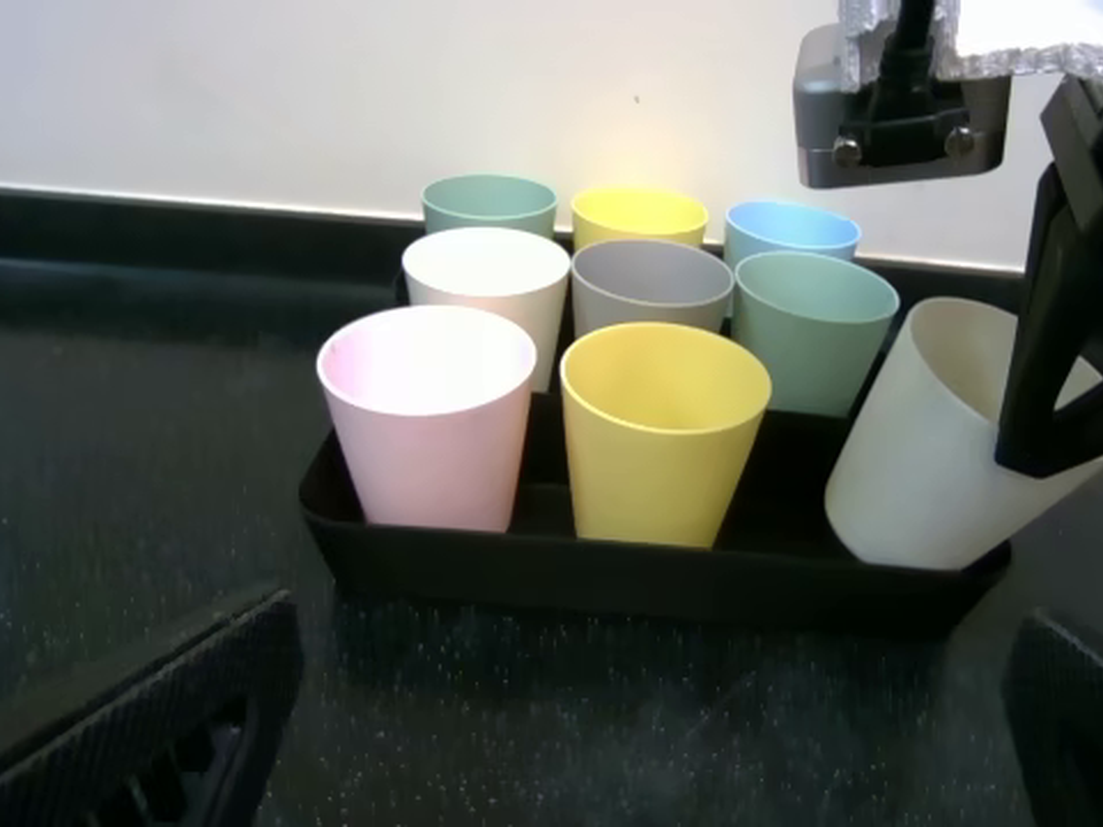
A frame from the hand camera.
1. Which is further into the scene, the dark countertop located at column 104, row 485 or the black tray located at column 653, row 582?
dark countertop
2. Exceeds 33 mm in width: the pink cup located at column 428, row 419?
Yes.
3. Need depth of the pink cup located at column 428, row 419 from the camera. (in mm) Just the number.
239
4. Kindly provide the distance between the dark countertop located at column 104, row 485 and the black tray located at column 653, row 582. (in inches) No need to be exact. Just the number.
10
